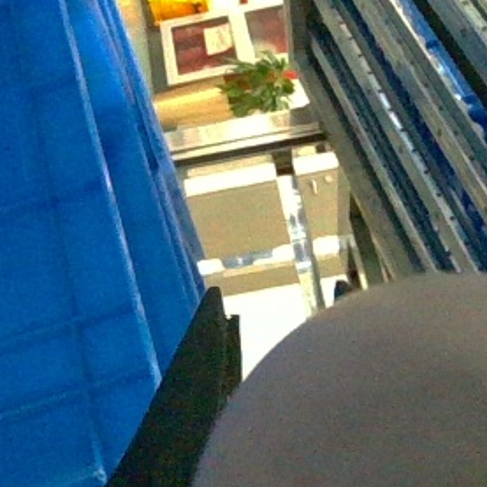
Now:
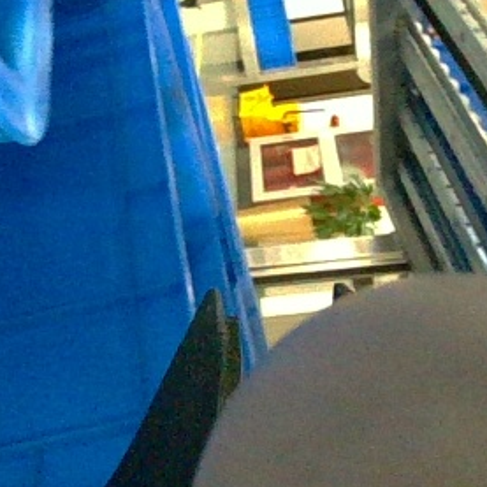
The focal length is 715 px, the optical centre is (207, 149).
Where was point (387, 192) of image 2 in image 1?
[301, 66]
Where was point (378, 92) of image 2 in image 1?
out of view
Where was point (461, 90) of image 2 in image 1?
out of view
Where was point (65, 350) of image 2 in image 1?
out of view
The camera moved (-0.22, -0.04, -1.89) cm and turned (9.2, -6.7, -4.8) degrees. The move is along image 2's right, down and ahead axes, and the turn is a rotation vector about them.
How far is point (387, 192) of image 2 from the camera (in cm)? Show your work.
Same point in image 1: (301, 66)
Lens distortion: small
Corrected for the turn = (301, 66) rotated by (-9.2, 6.7, 4.8) degrees = (389, 192)
Parallax in x = 389 − 387 = 2 px, too small to triangulate
Depth ≈ 133.1 cm
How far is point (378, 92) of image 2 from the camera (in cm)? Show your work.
Same point in image 1: out of view, so can't triangulate
Depth ≈ 119.5 cm
